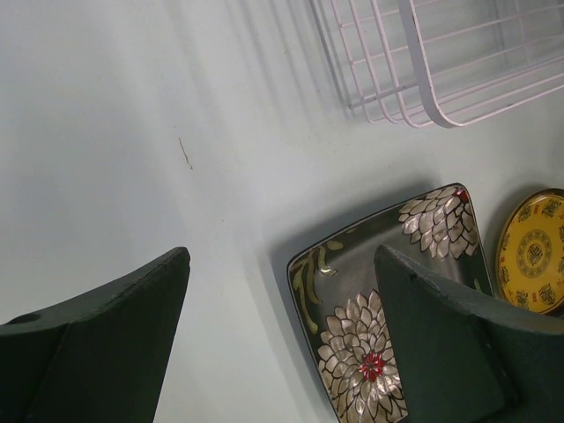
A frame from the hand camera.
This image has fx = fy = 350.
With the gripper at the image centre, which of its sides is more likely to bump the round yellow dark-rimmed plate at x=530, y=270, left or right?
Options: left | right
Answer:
right
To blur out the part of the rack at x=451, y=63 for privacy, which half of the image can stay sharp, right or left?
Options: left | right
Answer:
left
